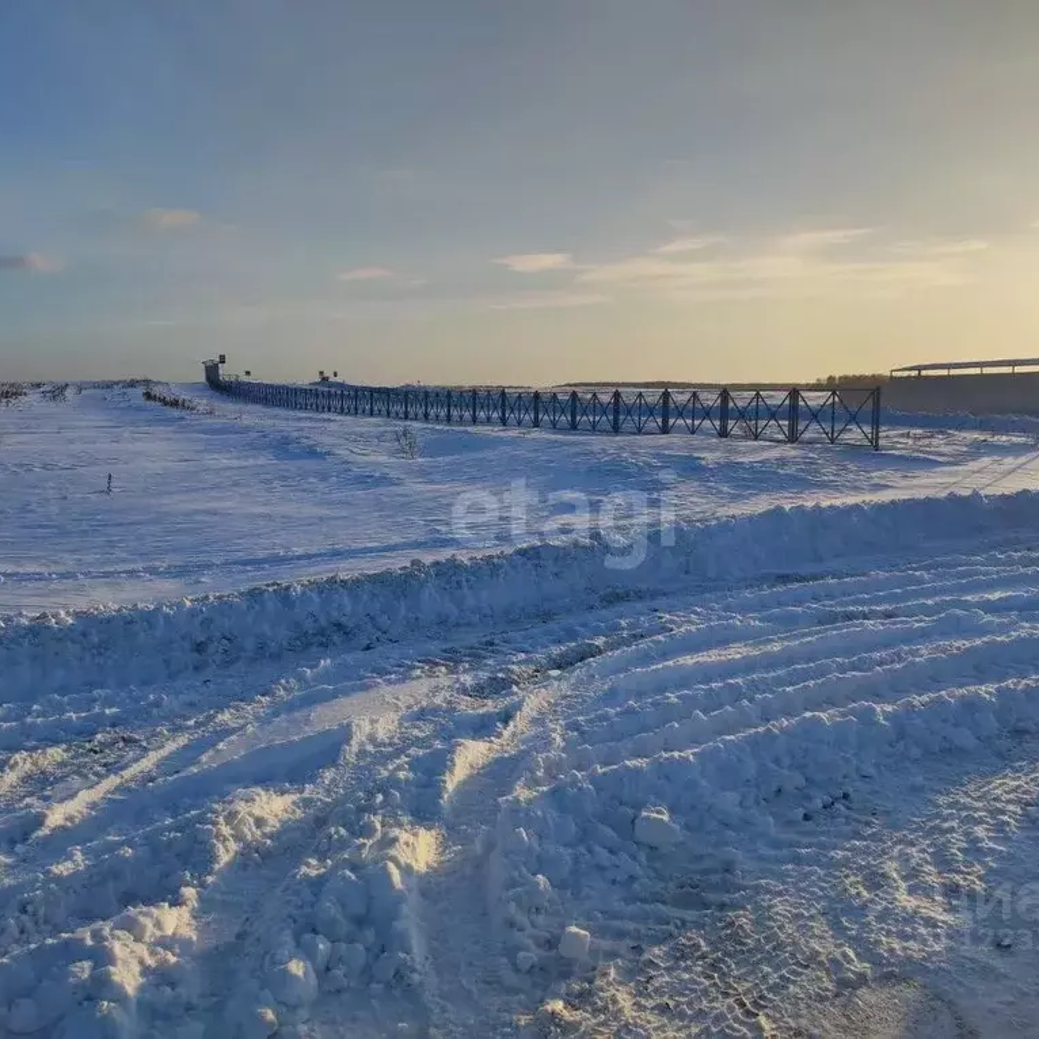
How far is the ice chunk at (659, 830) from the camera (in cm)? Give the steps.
Edge pixels: (633, 829), (680, 829)
Real size ≈ 21.1 cm
Apparent size = 680 - 633 = 47 px
Focal length ≈ 860 px
Depth = focal length · real size / apparent size = 860 · 21.1 / 47 = 386.1 cm
